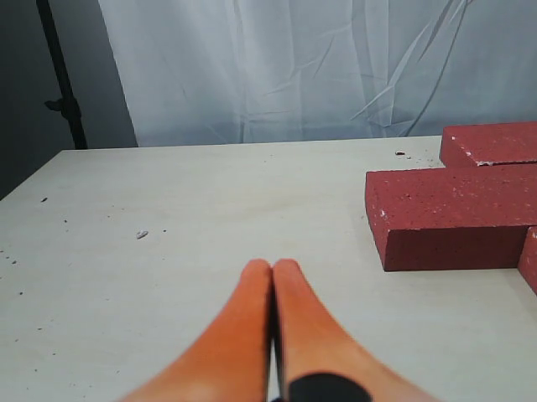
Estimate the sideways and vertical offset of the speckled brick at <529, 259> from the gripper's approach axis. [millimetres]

The in-plane displacement from the gripper axis to the speckled brick at <529, 259> amounts to 234 millimetres right and 124 millimetres down.

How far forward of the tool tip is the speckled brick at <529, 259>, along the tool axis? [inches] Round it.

About 9 inches.

